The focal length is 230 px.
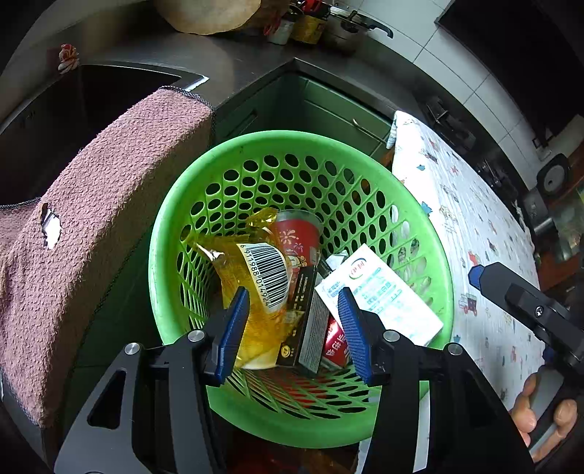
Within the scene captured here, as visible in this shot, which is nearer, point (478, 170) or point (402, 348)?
point (402, 348)

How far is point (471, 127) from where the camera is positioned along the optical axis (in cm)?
79.2

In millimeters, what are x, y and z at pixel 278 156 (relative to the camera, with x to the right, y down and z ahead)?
(-16, -79, 216)

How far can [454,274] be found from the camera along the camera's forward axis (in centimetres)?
22.6

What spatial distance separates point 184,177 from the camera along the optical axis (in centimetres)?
14.3

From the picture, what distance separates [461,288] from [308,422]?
235 mm

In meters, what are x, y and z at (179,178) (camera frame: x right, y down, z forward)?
(-0.082, -0.040, 0.141)

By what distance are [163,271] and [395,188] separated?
0.237 meters

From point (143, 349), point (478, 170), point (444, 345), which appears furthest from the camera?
point (478, 170)

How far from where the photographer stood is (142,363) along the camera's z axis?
0.058 metres

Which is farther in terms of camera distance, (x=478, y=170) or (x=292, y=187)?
(x=478, y=170)

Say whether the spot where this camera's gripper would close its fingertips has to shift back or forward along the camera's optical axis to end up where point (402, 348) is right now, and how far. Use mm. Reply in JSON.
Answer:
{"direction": "back", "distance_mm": 65}

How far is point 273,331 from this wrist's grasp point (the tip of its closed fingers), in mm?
70

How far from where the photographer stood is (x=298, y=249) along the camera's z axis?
0.264m

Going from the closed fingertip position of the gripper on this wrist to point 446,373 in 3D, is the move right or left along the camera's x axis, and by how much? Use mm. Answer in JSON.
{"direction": "right", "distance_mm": 53}

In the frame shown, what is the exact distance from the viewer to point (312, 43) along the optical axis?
52.3 cm

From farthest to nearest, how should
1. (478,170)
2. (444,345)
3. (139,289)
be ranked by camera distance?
(478,170), (139,289), (444,345)

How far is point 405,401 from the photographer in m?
0.044

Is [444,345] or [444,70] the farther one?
[444,70]

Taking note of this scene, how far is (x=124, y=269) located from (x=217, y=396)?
156 mm

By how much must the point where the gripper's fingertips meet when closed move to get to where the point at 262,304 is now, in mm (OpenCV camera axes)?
(-27, 24, 55)

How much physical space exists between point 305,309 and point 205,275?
123mm

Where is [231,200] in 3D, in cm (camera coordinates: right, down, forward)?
(-6.5, -3.6, 22.5)

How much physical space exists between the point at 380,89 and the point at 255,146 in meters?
0.583

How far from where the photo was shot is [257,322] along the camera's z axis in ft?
0.585

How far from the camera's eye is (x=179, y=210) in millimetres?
138
